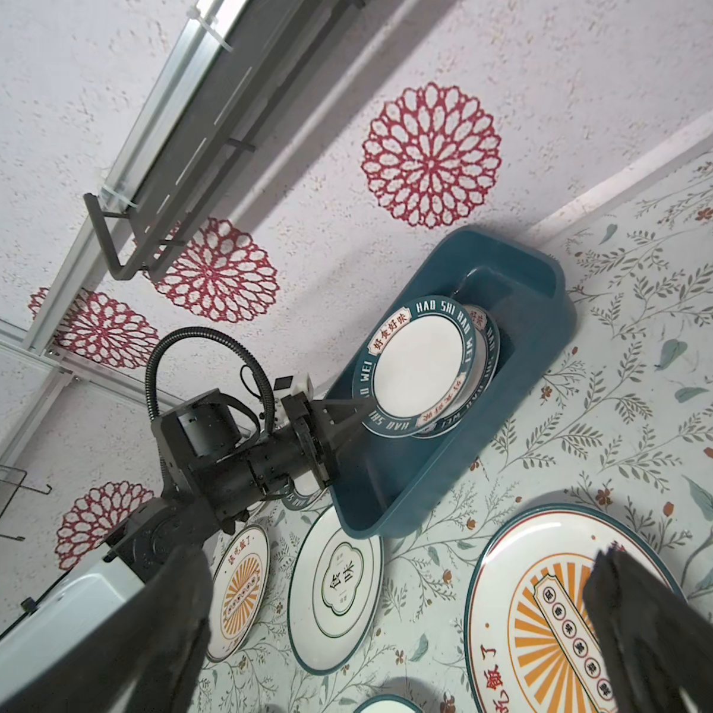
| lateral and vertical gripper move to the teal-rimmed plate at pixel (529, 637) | 0.101 meters right / 0.257 meters down |
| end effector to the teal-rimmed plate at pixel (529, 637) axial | 0.128 meters |
